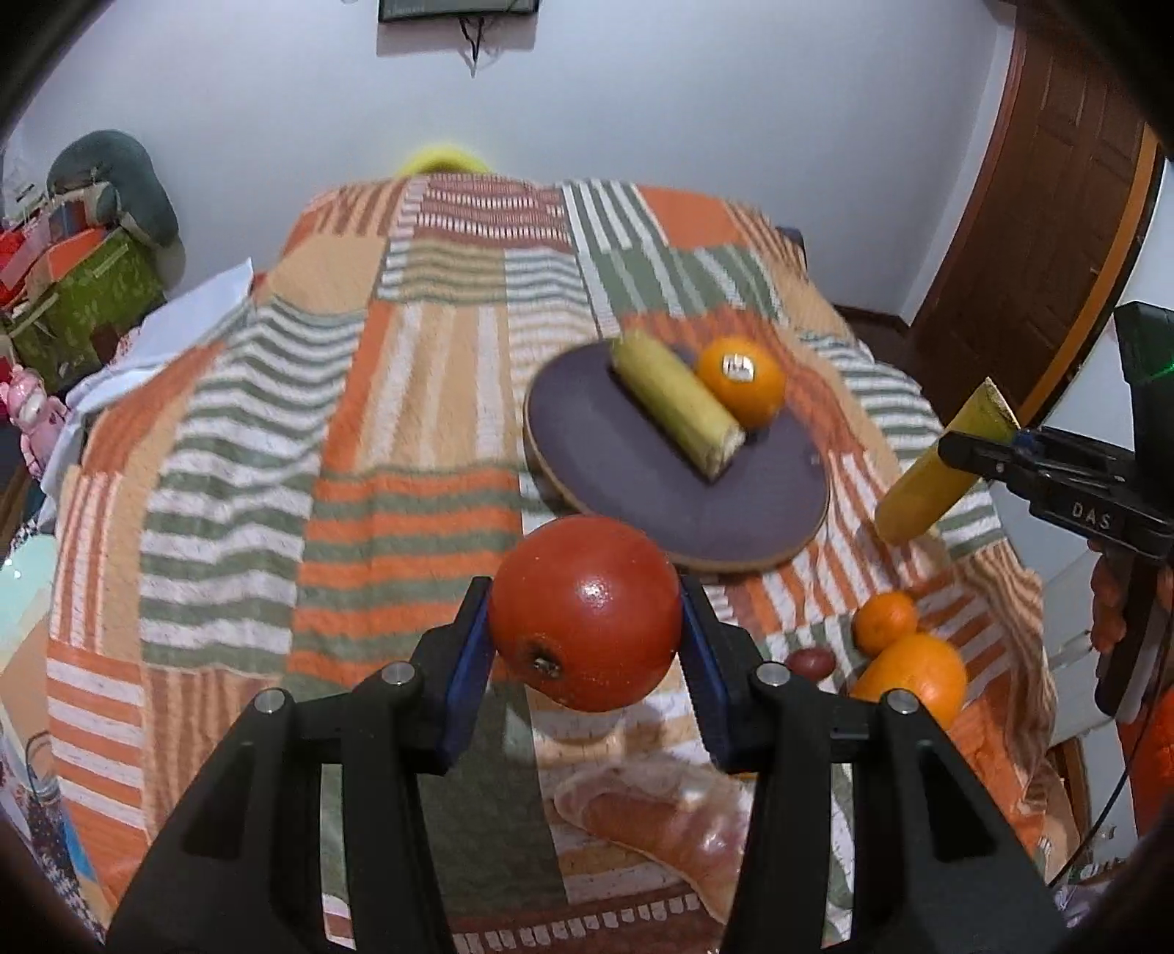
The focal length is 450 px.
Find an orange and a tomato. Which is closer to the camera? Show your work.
Orange: at (739, 372), depth ≈ 25.4 cm
Tomato: at (585, 601), depth ≈ 9.0 cm
Depths: 9.0 < 25.4
Answer: tomato
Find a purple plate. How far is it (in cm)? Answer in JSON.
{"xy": [605, 455], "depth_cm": 25.2}
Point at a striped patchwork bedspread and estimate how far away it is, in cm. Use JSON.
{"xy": [299, 501], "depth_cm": 20.1}
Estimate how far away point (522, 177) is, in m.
1.085
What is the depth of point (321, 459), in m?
0.218
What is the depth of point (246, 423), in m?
0.215
